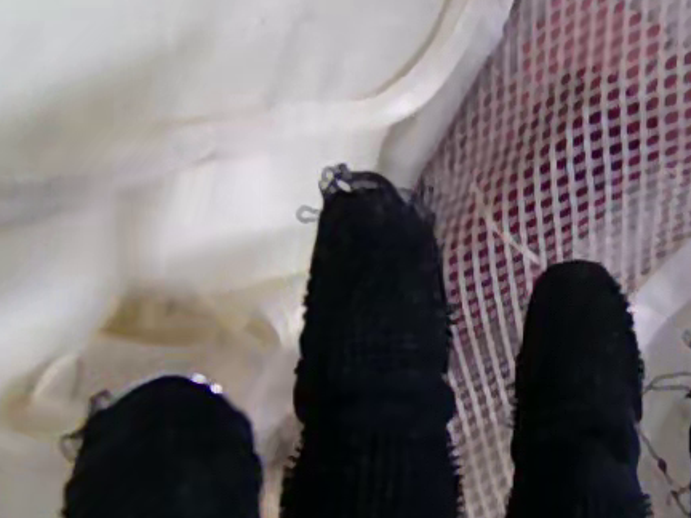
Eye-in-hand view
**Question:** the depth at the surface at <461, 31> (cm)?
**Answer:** 16.3

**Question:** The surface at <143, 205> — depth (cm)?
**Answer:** 13.7

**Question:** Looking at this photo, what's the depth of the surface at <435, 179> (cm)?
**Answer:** 18.4

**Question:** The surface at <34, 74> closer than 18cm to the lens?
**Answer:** Yes.

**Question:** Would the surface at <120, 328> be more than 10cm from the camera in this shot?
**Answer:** Yes.

